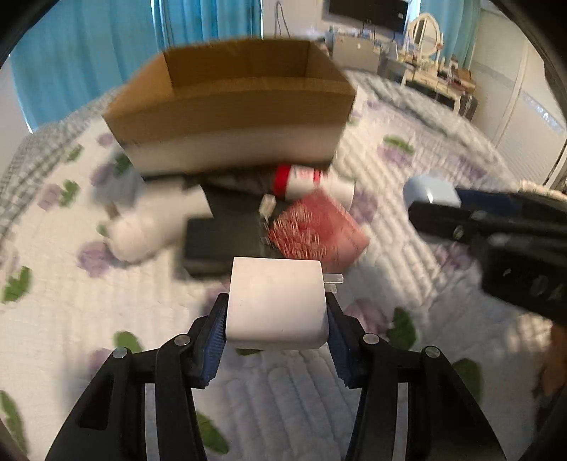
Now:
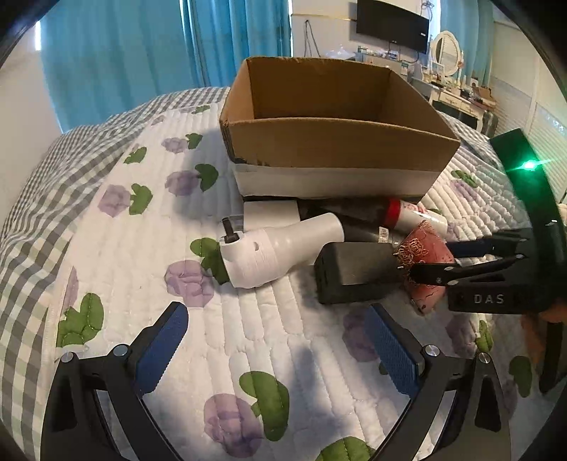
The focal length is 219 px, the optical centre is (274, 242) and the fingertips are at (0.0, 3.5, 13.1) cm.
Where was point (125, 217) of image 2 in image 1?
[55, 209]
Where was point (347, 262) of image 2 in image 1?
[200, 235]
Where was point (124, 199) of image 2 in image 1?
[57, 195]
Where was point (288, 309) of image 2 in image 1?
[160, 280]
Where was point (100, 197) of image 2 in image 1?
[39, 195]
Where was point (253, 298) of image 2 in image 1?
[136, 270]
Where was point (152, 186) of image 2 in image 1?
[80, 180]
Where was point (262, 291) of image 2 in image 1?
[145, 264]
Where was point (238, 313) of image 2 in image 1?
[122, 283]
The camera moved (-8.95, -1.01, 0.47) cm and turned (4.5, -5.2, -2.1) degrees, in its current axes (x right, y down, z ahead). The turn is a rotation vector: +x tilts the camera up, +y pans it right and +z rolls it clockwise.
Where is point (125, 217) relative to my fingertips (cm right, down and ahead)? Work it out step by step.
In image 1: (55, 209)
Lens distortion: too large to triangulate
Depth by eye ≈ 16.2 cm
Right of the camera ≈ -13.4 cm
Down from the camera ≈ -2.3 cm
Offset = (right, down, depth) - fingertips = (-13.4, -2.3, 16.2) - (0.0, 3.5, 13.1) = (-13.4, -5.8, 3.1) cm
If I closed now, would that point be between the fingertips? no
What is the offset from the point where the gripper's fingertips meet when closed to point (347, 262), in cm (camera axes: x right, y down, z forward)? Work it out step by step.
In image 1: (200, 235)
Lens distortion: small
With the camera's turn undone = (200, 235) rotated by (-4.5, 5.2, 2.1) degrees = (222, 250)
Disparity in x = 222 - 347 = -125 px
Pixels from centre = 222 - 274 = -52 px
Depth = (focal length · move right - pixels from centre · move ahead) / disparity = (219 · (-8.95) - (-52) · 0.47) / (-125) = (-1960.05 - (-24.44)) / (-125) = -1935.61 / (-125) = 15.5 cm
Right of the camera ≈ 5.4 cm
Down from the camera ≈ 1.5 cm
Offset = (right, down, depth) - fingertips = (5.4, 1.5, 15.5) - (0.0, 3.5, 13.1) = (5.4, -2.0, 2.4) cm
If I closed now, would that point be between the fingertips? no
